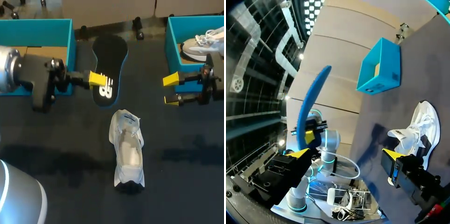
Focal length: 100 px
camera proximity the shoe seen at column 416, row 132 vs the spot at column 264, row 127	The shoe seen at column 416, row 132
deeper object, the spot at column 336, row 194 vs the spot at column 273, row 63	The spot at column 273, row 63
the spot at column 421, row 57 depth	27 centimetres
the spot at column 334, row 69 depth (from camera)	184 centimetres
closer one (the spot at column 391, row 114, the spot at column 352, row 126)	The spot at column 391, row 114
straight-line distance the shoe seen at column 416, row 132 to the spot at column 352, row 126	171 centimetres
